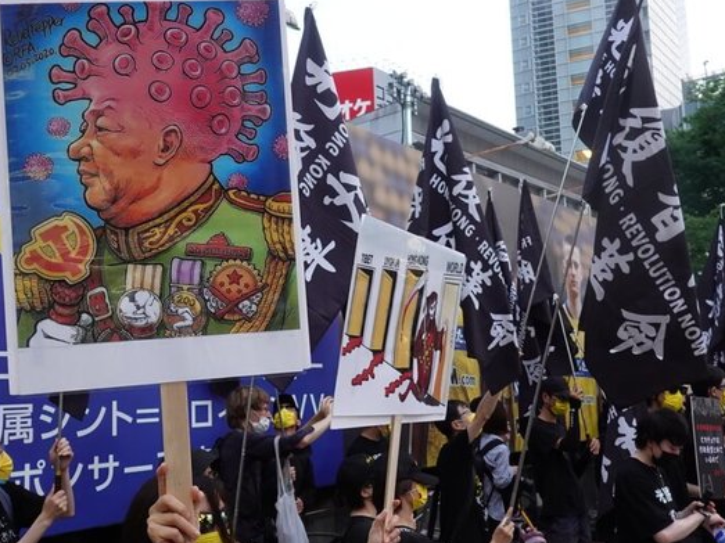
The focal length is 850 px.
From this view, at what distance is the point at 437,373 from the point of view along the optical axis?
340 centimetres

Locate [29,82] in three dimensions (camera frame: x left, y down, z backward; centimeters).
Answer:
(90, -51, -238)

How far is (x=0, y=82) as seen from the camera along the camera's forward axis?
233 cm

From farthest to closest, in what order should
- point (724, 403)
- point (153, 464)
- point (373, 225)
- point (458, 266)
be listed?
point (724, 403)
point (153, 464)
point (458, 266)
point (373, 225)

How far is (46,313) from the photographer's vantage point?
226cm

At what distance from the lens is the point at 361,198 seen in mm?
6085

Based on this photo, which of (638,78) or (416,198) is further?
(416,198)

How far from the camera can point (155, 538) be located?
2021 mm

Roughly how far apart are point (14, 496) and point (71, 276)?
276cm

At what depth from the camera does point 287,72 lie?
2.59m

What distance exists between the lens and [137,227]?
2.37 meters

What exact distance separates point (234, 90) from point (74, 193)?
557 mm

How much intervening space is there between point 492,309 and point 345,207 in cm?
140

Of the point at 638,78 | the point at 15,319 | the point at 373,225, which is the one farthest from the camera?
the point at 638,78

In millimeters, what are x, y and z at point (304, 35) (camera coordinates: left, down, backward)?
(433, -1780, -6472)

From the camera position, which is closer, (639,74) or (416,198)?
(639,74)

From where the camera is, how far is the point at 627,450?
240 inches

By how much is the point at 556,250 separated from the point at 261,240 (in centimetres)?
1173

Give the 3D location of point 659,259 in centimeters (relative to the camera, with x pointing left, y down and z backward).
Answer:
(-169, -7, -475)

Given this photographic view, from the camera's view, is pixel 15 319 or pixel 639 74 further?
pixel 639 74

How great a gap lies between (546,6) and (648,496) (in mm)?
75086

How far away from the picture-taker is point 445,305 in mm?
3515

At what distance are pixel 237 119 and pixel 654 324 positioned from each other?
300 cm
